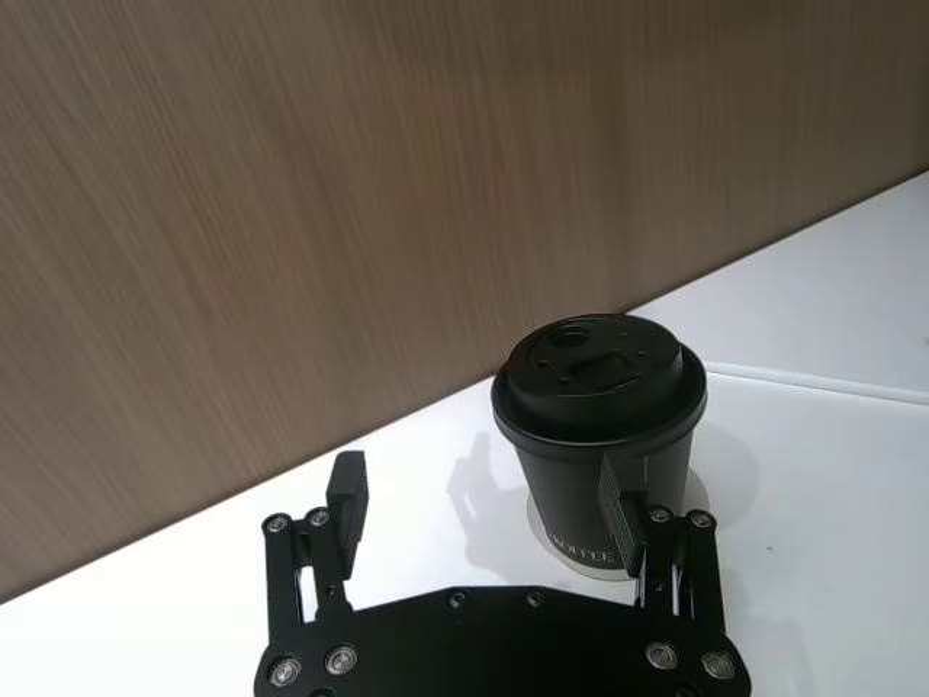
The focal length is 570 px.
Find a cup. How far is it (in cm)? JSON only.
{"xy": [595, 391], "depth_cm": 21.4}
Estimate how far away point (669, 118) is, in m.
0.425
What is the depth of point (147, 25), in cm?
26.8
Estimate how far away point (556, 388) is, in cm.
22.2
